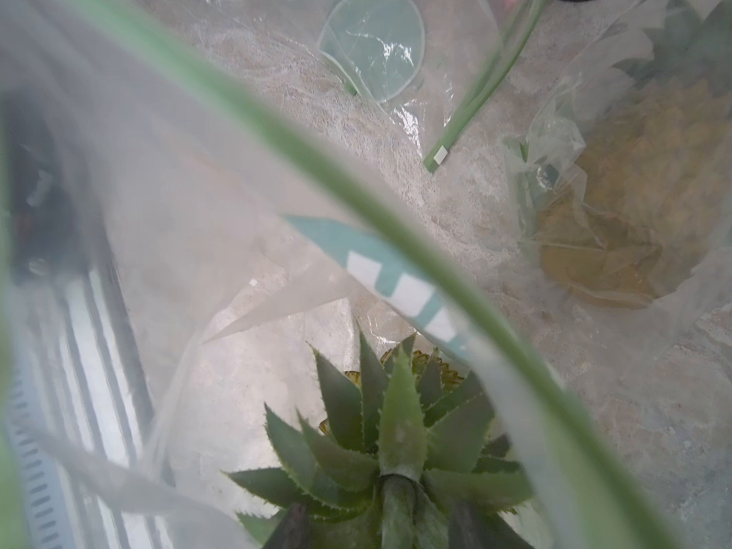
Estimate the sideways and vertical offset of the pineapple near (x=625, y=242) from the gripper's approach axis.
right: 15.5 cm and up: 2.8 cm

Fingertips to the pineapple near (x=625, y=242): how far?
22.3 cm

